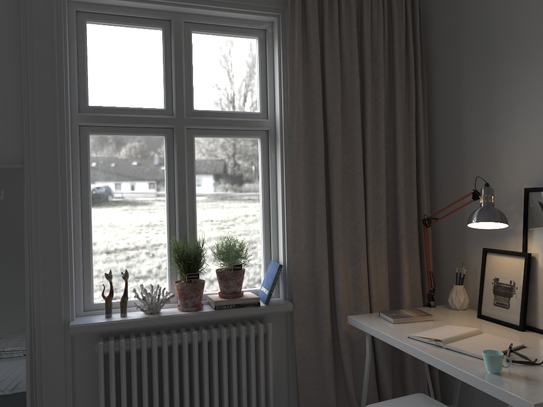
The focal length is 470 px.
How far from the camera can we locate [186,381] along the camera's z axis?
7.34ft

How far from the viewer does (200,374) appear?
2.38m

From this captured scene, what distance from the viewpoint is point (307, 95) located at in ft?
8.20

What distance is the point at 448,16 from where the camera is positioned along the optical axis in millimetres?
2579

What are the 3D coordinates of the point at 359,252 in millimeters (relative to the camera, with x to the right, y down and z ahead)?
(472, 273, 2530)

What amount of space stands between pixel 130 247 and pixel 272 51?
1301mm

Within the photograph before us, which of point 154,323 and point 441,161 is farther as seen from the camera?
point 441,161

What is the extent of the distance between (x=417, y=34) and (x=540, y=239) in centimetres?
135

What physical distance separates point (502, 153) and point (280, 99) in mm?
1143

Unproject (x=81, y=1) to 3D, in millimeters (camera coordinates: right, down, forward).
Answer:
(-920, -969, 2276)

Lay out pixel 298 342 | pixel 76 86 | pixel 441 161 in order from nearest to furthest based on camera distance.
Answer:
pixel 76 86
pixel 298 342
pixel 441 161

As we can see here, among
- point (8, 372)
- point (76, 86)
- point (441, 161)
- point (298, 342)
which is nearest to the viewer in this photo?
point (8, 372)

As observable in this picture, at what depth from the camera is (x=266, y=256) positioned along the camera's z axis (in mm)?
2609

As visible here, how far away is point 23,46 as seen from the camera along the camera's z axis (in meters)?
2.11

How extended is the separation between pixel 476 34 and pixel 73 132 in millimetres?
2064

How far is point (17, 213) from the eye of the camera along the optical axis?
2.09 meters

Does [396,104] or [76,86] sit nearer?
[76,86]

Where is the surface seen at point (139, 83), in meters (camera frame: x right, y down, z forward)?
(-0.68, -0.61, 2.41)

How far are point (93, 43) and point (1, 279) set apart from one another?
1198 mm

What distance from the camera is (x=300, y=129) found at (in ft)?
8.04

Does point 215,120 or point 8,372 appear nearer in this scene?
point 8,372

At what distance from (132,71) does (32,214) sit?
0.86 meters

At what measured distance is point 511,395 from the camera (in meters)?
1.39
